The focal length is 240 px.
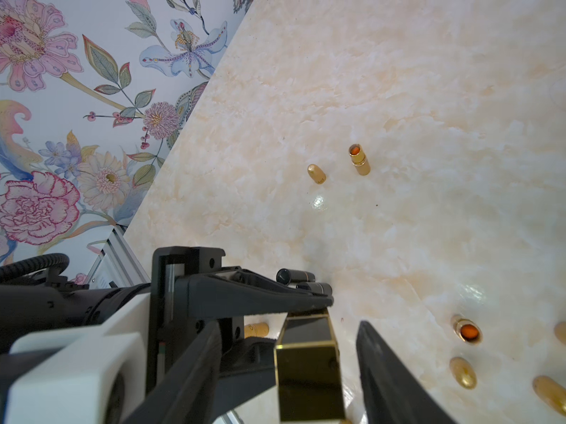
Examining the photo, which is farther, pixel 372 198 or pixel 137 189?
pixel 137 189

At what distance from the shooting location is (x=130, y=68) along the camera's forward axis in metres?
0.511

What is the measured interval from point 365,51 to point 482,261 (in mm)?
338

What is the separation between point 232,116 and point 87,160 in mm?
337

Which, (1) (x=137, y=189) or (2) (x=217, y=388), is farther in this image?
(1) (x=137, y=189)

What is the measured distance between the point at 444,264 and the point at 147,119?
2.148ft

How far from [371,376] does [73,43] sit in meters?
0.644

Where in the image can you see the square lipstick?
[306,370]

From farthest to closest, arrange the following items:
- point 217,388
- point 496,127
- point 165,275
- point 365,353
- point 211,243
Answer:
point 211,243 → point 496,127 → point 165,275 → point 217,388 → point 365,353

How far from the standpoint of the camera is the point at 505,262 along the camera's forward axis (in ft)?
0.793

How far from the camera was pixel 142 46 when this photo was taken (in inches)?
19.99

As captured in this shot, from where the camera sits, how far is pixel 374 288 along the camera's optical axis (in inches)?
11.67

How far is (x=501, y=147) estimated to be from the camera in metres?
0.265

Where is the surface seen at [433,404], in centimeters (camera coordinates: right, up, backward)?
(3.8, -4.6, -6.1)

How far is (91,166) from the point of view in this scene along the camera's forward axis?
540 mm

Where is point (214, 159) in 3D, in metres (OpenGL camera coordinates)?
(-0.146, 0.105, -0.506)

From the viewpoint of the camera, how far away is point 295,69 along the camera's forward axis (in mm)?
454

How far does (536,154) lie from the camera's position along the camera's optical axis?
249mm
